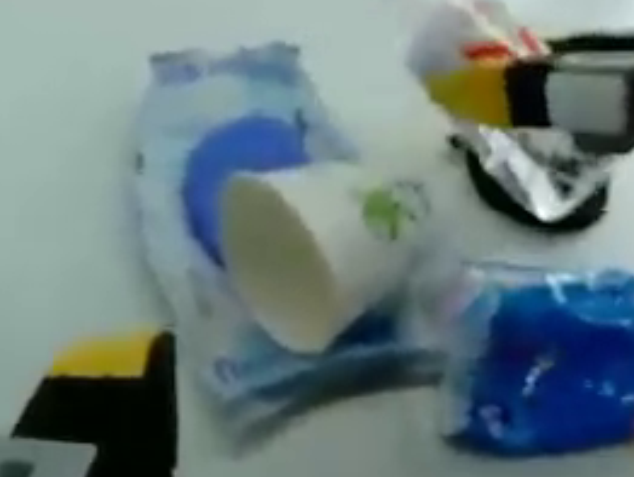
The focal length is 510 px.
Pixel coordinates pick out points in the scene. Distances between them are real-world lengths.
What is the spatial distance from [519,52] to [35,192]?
249mm

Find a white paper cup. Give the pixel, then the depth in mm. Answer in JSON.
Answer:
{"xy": [313, 243], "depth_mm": 168}

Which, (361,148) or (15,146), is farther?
(361,148)

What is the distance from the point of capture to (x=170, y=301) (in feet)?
0.72

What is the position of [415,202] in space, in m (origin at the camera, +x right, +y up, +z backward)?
(0.039, 0.014, -0.203)

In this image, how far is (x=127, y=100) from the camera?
11.51 inches

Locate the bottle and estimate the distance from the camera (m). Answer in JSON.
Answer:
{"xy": [446, 20], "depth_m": 0.211}

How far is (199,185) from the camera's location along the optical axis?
0.833 feet

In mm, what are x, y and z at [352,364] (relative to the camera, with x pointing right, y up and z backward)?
(13, -52, -206)

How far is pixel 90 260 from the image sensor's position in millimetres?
228

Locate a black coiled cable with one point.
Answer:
[548,219]

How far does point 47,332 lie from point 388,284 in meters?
0.15

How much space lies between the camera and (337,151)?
0.979 feet

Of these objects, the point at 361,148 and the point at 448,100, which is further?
the point at 361,148

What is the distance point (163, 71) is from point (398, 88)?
16.7cm

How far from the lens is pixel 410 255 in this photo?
0.20 meters

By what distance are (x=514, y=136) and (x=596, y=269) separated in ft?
0.42

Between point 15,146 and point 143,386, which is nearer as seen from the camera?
point 143,386

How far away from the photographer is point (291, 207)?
0.17 meters

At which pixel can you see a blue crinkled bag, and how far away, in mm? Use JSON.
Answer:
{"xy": [560, 359], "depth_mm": 226}

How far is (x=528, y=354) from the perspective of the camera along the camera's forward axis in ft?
0.73
